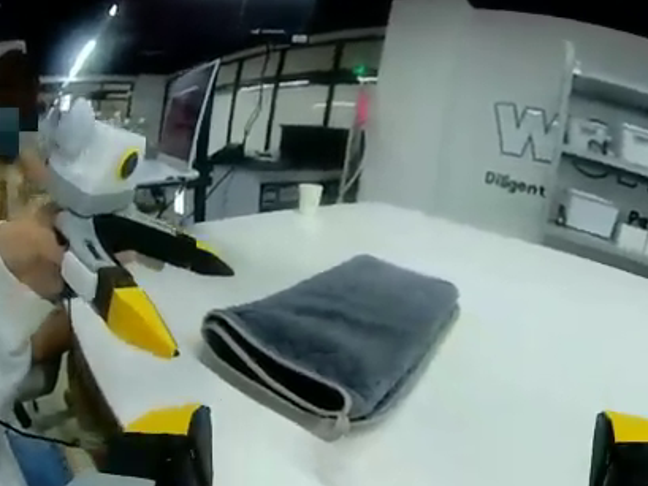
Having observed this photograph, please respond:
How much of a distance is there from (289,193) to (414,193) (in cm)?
110.7

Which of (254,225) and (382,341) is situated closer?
(382,341)

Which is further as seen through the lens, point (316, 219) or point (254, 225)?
point (316, 219)

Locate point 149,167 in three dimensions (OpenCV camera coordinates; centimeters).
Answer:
(-44.1, -18.9, 74.0)

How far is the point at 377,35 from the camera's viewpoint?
3.274 meters

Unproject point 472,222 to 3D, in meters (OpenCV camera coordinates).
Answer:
(1.287, -0.191, 2.712)

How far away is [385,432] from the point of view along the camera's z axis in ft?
0.760

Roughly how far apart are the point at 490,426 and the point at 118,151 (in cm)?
37.2

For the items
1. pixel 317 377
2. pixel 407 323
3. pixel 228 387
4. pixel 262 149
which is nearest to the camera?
pixel 317 377

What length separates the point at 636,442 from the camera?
0.046 metres

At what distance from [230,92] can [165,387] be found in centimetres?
547.8

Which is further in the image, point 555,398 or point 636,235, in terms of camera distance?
point 636,235

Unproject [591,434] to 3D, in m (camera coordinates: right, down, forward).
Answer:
(0.240, 0.181, 0.198)

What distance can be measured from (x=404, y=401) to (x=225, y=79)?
5748 mm

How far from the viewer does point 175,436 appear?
0.279ft

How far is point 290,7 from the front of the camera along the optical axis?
1.921 feet

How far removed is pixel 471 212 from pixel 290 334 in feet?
9.030

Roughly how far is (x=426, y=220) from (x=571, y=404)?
922mm

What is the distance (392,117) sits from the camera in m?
2.862

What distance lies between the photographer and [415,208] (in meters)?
2.904

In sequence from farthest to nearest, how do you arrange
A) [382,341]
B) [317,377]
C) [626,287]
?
[626,287] > [382,341] > [317,377]

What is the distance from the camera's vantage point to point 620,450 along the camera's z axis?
0.047 meters

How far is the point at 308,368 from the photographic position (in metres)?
0.262
